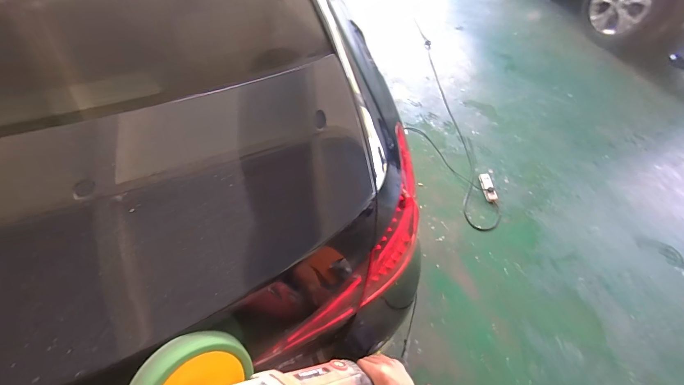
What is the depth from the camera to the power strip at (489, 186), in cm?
173.6
